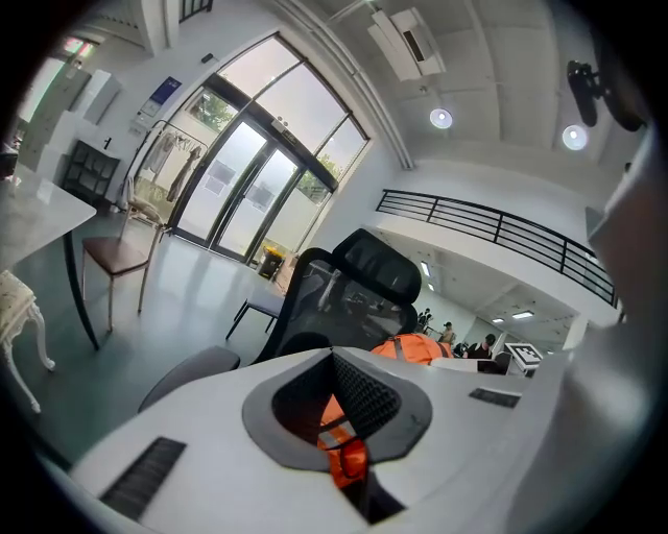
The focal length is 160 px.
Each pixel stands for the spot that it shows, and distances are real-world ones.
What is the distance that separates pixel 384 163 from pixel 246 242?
13.964 ft

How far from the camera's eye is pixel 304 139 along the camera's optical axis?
9.205 ft

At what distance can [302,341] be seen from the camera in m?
0.501

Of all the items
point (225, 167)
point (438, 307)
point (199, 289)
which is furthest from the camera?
point (438, 307)

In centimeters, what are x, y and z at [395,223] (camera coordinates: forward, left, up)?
(366.9, -152.1, 105.6)

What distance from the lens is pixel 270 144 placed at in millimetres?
2472

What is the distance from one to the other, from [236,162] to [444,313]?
25.574ft

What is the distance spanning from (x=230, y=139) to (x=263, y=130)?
632 mm

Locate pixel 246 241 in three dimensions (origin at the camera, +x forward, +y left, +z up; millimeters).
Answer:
(2991, 1775, 516)

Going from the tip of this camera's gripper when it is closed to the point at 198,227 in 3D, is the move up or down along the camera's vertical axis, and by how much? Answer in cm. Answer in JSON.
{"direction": "up", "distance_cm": 75.2}

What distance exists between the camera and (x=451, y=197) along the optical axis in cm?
309.2

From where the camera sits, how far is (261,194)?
9.214 ft

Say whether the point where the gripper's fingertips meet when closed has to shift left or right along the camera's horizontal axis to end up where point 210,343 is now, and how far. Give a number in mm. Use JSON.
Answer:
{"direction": "left", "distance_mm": 976}

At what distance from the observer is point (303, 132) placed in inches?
107.41

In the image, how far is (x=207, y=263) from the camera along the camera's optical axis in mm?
2103

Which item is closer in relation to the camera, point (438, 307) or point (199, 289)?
point (199, 289)

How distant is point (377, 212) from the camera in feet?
13.603

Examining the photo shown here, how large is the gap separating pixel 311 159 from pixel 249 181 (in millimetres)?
1397

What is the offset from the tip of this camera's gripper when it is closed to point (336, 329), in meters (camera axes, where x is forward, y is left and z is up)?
(0.425, -0.004, -0.168)

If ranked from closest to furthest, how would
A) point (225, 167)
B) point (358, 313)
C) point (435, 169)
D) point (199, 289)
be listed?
point (358, 313), point (199, 289), point (225, 167), point (435, 169)

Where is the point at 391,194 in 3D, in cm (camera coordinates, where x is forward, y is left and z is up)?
(422.3, -171.3, 210.9)

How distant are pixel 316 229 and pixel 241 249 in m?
1.697

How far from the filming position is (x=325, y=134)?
9.876 feet

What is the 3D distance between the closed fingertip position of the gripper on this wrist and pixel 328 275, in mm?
453

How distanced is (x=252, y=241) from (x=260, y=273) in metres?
0.702

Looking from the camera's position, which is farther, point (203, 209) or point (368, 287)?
point (203, 209)

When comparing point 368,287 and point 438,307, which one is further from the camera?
point 438,307
